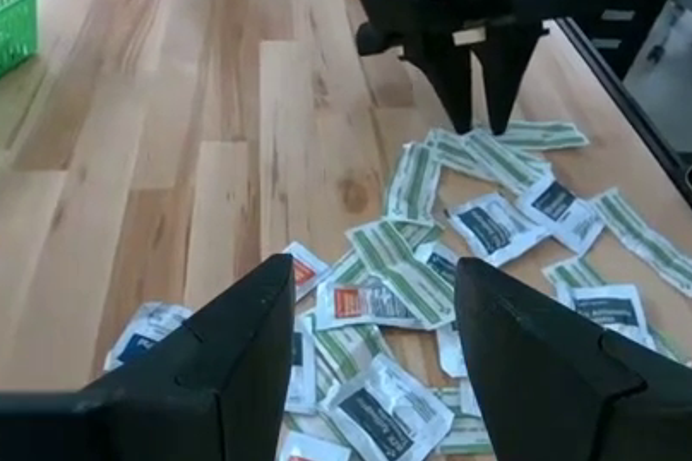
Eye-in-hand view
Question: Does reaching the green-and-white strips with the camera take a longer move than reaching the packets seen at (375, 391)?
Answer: Yes.

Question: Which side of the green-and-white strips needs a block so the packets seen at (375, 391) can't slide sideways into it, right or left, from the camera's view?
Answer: Left.

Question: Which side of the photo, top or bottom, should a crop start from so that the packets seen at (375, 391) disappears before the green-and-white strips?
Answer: Bottom.

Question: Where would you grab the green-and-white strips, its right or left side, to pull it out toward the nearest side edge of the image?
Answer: Right.

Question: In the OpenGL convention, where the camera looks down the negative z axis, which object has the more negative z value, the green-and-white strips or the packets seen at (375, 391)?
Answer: The green-and-white strips.

